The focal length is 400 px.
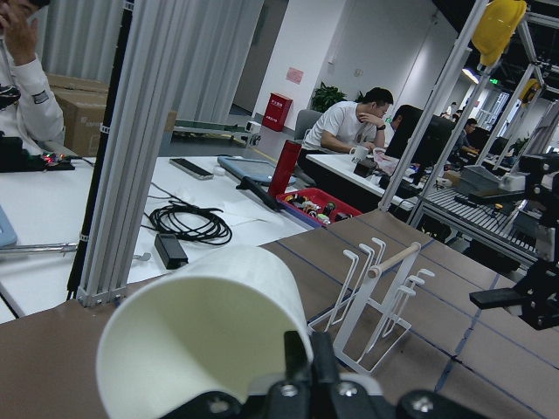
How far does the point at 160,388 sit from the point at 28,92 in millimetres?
1527

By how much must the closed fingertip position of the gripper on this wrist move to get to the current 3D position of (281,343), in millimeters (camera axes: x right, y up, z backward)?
(-12, -11, -49)

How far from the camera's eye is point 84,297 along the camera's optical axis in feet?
1.908

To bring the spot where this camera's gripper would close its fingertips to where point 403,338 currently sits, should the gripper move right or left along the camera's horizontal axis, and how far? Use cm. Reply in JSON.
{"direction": "right", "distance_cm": 23.2}

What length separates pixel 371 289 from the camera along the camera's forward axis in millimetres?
643

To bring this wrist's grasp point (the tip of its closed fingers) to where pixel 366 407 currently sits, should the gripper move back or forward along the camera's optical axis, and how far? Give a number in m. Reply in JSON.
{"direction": "back", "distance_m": 0.054}

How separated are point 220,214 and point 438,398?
45.31 inches

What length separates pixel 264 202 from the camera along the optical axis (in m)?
1.432

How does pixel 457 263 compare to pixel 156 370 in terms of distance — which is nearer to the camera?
pixel 156 370

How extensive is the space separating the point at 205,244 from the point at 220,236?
0.226 feet

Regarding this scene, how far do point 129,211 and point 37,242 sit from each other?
0.390 meters

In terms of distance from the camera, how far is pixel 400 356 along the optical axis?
0.755m

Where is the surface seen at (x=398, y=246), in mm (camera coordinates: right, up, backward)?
(374, -113, -1294)

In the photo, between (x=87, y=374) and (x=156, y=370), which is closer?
(x=156, y=370)

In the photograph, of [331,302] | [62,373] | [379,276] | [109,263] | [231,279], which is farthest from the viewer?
[331,302]

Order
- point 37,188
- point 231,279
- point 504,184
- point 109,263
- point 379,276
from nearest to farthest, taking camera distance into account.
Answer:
point 231,279 < point 504,184 < point 109,263 < point 379,276 < point 37,188

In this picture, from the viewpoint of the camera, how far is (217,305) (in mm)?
217

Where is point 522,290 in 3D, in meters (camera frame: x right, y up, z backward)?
(0.210, -0.069, -0.352)

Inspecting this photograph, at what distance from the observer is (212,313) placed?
216mm

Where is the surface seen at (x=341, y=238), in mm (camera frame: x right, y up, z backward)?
(174, -81, -1186)

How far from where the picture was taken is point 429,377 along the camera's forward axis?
727 mm

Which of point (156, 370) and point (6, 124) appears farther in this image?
point (6, 124)

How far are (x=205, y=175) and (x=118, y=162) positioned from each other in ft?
3.169

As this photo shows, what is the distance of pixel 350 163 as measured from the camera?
2.608 meters

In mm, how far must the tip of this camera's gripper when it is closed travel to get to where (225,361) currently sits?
66

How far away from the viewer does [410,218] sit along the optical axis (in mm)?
2094

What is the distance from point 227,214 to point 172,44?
31.46 inches
